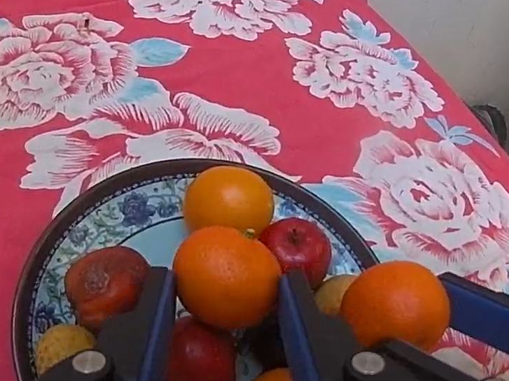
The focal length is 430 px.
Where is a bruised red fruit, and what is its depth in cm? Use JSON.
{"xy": [106, 278], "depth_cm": 13.0}
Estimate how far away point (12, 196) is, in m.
0.18
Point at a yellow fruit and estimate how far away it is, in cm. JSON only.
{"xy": [64, 341], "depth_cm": 11.7}
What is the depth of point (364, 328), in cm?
11.5
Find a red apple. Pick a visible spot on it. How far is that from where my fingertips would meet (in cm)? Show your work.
Where the fingertips would meet: at (221, 283), depth ≈ 13.1 cm
Red apple: at (297, 240), depth ≈ 15.5 cm
Forward = object depth - fingertip depth = 15.5 - 13.1 = 2.4 cm
Right of the fingertips ≈ 2.8 cm
Down from the fingertips ≈ -0.9 cm
Distance = √(forward² + right² + down²) = √(2.4² + 2.8² + (-0.9)²) = 3.8 cm
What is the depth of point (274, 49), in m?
0.30
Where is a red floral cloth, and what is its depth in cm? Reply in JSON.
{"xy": [9, 89], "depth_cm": 21.5}
